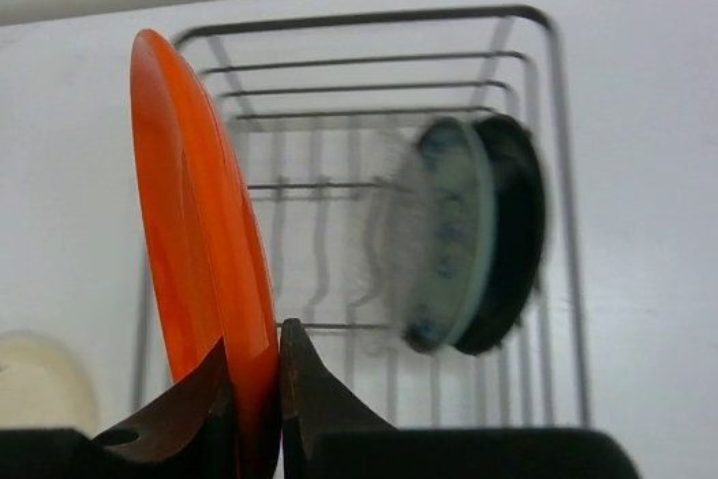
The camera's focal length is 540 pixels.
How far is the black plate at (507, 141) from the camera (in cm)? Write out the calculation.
Physical size: about 12.5 cm
Edges: (495, 345), (514, 121)
Size in pixels = sqrt((514 - 495)^2 + (345 - 121)^2) = 225 px
Distance from the camera = focal length * physical size / size in pixels = 540 * 12.5 / 225 = 30.0 cm
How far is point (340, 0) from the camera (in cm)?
47.8
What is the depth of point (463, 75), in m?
0.445
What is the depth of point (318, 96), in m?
0.461
